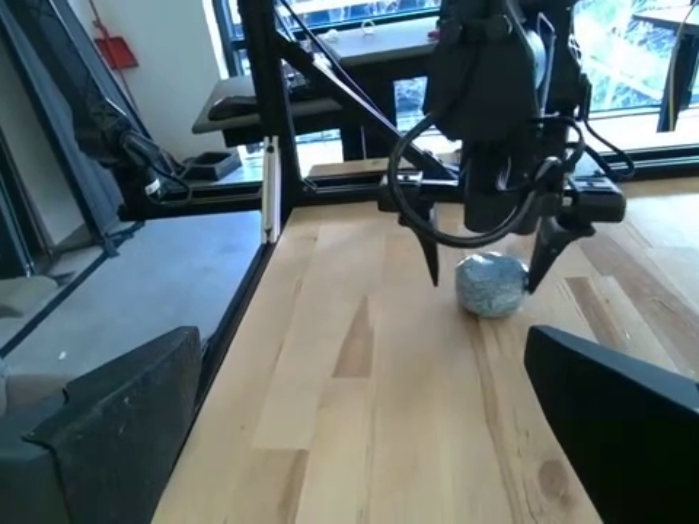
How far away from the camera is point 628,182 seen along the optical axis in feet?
2.12

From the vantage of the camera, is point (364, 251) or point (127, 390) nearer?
point (127, 390)

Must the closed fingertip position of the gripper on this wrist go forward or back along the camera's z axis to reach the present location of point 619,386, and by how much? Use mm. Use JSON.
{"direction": "back", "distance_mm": 30}

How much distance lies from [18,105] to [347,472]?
129.90 inches

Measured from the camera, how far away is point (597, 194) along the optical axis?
35.2cm

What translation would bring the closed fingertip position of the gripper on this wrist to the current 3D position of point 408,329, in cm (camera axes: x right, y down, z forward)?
(4.7, 4.2, 32.1)

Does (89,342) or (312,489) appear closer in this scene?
(312,489)

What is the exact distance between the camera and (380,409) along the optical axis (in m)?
0.35

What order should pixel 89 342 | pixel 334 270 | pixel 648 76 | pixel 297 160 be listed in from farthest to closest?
pixel 648 76 → pixel 89 342 → pixel 297 160 → pixel 334 270

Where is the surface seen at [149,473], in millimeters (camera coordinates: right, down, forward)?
(-35, 37, 80)

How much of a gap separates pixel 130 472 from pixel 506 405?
1.040 feet

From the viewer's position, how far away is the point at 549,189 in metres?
0.32

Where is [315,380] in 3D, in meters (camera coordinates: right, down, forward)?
(-0.029, 0.098, 0.387)

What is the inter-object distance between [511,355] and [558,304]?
8.5cm

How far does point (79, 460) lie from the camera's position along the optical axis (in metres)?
0.06

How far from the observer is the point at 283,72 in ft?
2.05

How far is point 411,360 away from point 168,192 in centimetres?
56.2

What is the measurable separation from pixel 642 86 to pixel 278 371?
140.12 inches

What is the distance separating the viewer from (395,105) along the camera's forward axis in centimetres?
105.8

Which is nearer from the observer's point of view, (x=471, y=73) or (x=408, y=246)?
(x=471, y=73)

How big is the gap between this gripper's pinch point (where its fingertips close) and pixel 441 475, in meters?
0.23

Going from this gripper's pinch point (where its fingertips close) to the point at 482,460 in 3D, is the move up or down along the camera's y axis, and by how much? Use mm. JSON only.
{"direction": "down", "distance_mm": 110}

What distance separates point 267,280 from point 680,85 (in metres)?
2.76

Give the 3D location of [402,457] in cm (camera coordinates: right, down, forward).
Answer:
(3.5, 13.1, 31.6)

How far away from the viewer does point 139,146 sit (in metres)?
0.71

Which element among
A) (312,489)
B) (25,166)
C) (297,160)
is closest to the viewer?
(312,489)

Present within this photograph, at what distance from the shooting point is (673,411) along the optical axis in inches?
2.73
